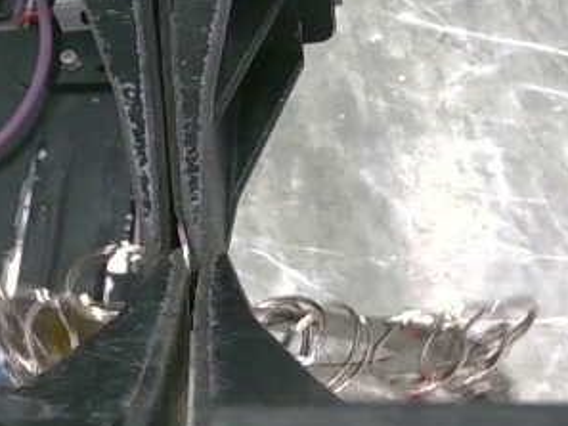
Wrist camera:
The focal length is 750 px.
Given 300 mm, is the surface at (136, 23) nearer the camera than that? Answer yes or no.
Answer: yes
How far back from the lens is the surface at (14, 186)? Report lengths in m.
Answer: 0.432 m
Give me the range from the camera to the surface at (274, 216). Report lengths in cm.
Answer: 42.2 cm
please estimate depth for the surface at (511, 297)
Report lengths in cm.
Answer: 39.6 cm
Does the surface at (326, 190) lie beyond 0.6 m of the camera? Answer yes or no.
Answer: no
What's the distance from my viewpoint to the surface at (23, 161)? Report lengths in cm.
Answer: 43.8 cm
